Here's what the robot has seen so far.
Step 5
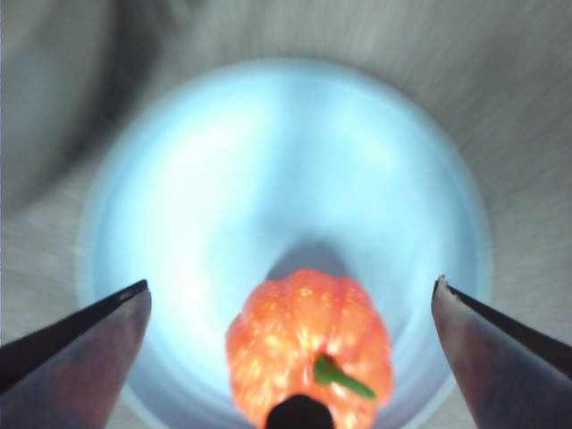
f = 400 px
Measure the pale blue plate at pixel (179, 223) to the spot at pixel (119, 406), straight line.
11.1 centimeters
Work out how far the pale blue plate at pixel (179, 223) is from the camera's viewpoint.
22.1 centimeters
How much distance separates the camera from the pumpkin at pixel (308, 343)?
17.1 centimeters
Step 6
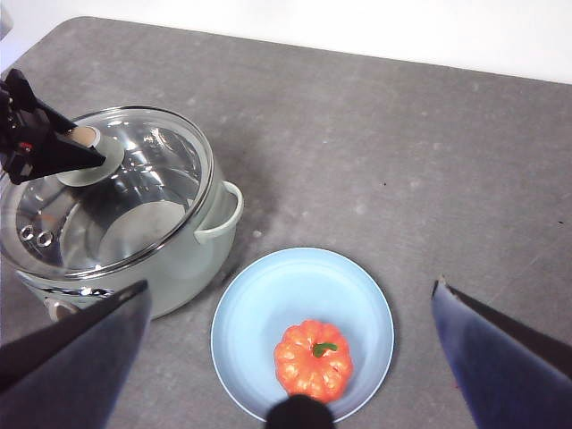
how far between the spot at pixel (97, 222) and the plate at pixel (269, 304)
24.4 centimeters
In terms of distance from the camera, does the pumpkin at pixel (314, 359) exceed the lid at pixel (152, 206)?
no
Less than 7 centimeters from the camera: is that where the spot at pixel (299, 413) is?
no
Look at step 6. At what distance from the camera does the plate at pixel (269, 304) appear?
48.0 centimeters
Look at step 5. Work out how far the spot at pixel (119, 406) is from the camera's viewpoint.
23.1 centimeters
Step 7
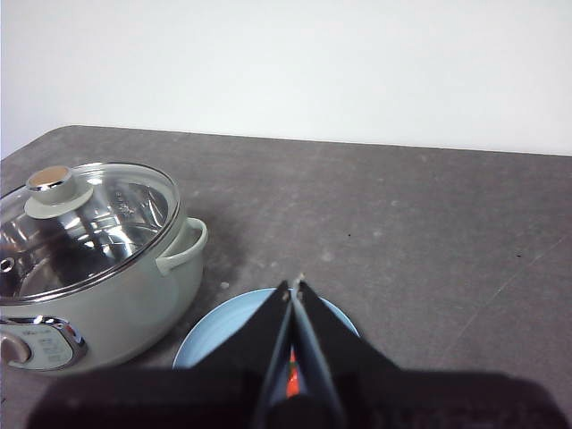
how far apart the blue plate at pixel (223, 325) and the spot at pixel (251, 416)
42.2 centimeters
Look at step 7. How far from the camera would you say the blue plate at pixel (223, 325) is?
46.9 centimeters
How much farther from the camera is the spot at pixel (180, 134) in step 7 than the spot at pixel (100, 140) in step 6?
52.2 centimeters
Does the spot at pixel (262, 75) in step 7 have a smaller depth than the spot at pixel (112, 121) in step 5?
no
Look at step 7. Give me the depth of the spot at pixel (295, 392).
33.1 centimeters
